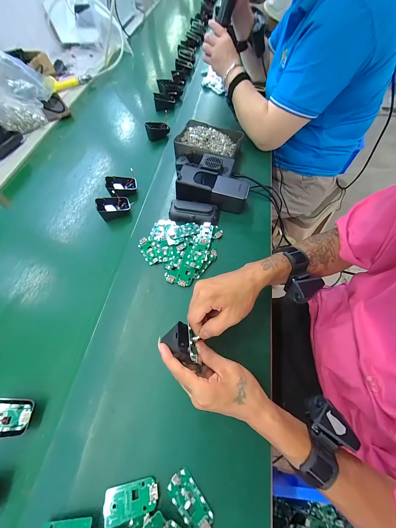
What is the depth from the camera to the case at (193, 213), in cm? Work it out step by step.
Edges: (169, 209), (219, 216)
Real span parallel to the image plane ≈ 11.0 cm
Span in pixels = √((219 − 169)² + (216 − 209)²) = 50 px
Focal length ≈ 200 px
Depth = focal length × real span ÷ span in pixels = 200 × 11.0 ÷ 50 = 44.0 cm
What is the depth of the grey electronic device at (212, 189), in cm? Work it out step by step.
Edges: (176, 179), (247, 199)
Real span parallel to the image plane ≈ 16.5 cm
Span in pixels = √((247 − 176)² + (199 − 179)²) = 74 px
Depth = focal length × real span ÷ span in pixels = 200 × 16.5 ÷ 74 = 44.6 cm
